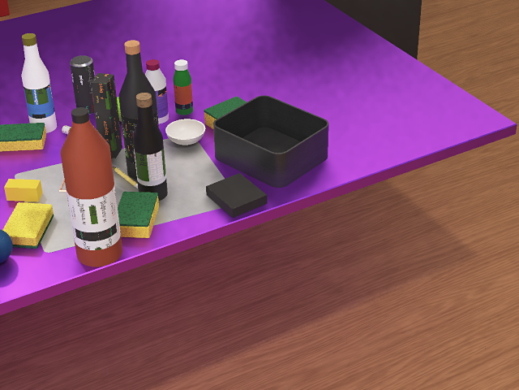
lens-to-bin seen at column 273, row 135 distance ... 2.21m
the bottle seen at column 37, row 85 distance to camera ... 2.18m
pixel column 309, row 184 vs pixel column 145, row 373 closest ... Pixel column 309, row 184
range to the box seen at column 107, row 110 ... 2.08m
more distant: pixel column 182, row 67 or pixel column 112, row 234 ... Pixel column 182, row 67
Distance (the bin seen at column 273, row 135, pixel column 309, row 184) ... 0.21m
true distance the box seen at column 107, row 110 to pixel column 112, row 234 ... 0.37m
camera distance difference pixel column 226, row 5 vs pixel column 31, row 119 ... 0.58m
